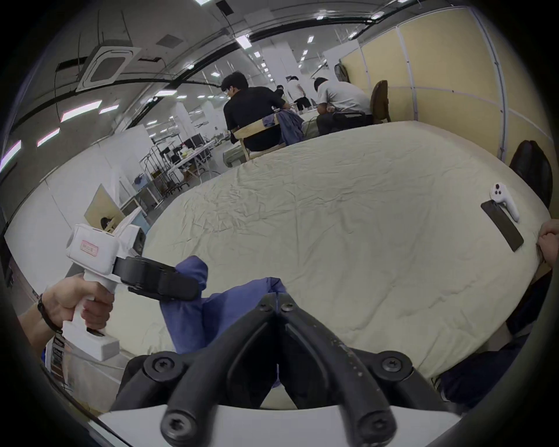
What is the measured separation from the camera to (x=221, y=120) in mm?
6362

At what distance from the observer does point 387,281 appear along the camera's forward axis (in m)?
0.225

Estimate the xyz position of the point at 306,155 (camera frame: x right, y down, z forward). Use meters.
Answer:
(0.132, -0.335, 0.759)

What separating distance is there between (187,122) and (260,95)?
7204mm

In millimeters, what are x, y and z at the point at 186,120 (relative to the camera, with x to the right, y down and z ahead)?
(-4235, -4701, 5726)

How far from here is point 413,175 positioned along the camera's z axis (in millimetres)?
376

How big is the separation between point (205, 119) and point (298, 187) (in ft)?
26.620

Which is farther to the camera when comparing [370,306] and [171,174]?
[171,174]

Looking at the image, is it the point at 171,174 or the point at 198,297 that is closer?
the point at 198,297

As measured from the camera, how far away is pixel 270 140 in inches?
52.29

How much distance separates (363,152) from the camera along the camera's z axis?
0.591m

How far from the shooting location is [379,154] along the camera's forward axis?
53.3 centimetres

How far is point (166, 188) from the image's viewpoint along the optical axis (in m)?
4.563

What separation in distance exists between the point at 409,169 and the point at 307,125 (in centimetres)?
165.1

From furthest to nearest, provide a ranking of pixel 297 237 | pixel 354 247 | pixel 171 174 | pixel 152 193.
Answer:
1. pixel 171 174
2. pixel 152 193
3. pixel 297 237
4. pixel 354 247

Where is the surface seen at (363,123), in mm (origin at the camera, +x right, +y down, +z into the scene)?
(744, -898, 1175)

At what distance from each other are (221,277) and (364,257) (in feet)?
1.063

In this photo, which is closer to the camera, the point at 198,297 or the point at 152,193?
the point at 198,297

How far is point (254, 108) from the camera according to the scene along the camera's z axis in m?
1.082

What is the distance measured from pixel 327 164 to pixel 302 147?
36.4 centimetres

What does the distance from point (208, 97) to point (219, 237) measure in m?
8.430

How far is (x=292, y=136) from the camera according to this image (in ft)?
4.075

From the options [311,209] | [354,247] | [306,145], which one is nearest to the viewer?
[354,247]
